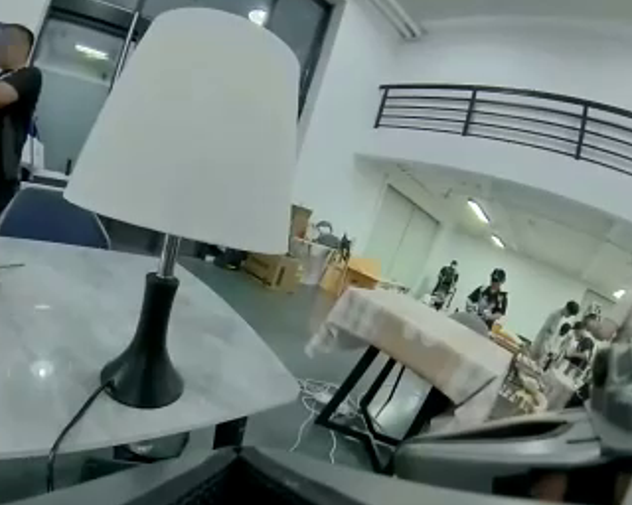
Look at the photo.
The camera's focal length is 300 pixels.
Locate a lamp and estimate the distance from the camera (inches).
column 182, row 137, 7.2 inches
Quick one: the spot at column 443, row 131 or the spot at column 255, row 70, which is farther out from the camera?
The spot at column 443, row 131.
